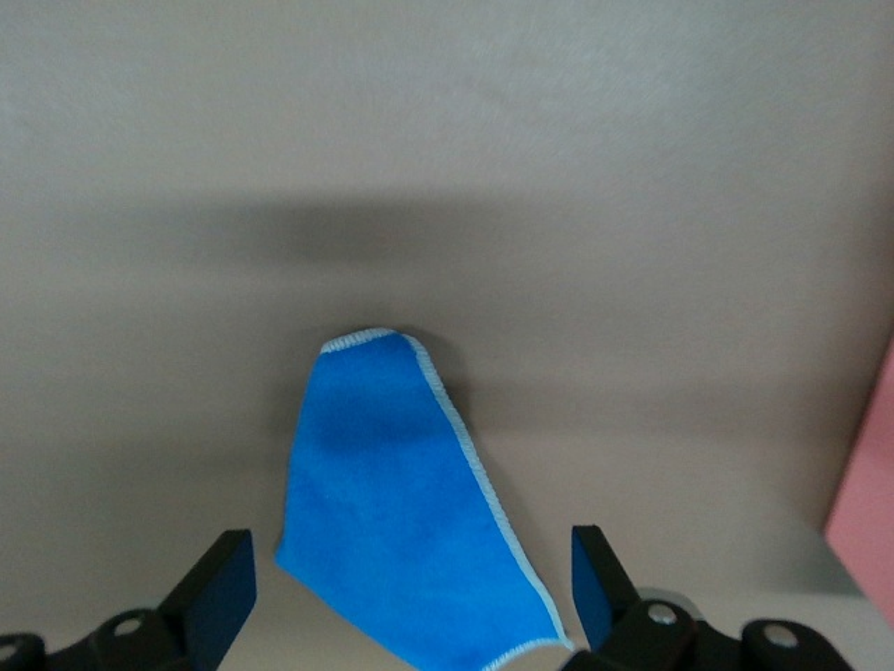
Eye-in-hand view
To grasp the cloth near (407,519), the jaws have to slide left.
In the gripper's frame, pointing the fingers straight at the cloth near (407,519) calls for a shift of 12 mm to the left and 58 mm down.
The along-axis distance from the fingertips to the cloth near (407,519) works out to 134 mm.
